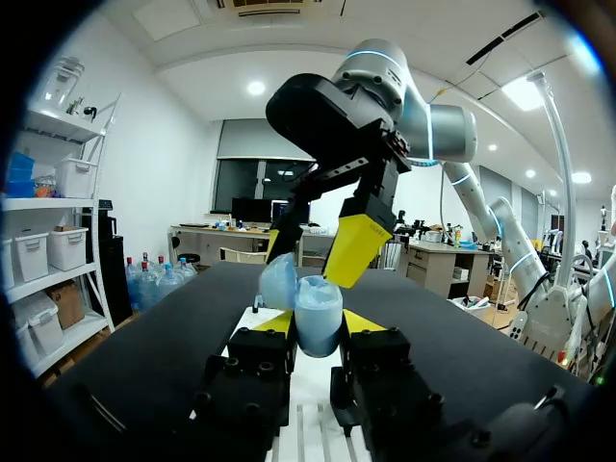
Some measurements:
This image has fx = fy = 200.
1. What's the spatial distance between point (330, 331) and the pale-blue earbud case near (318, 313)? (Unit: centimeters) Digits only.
1.6
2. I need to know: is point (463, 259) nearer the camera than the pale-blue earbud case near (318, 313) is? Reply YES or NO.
NO.
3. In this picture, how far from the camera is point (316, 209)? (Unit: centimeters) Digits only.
294.2
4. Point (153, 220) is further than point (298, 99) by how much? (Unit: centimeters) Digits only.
165.4
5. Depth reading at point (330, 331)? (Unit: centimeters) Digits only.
11.0
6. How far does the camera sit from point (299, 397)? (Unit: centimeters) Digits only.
15.4
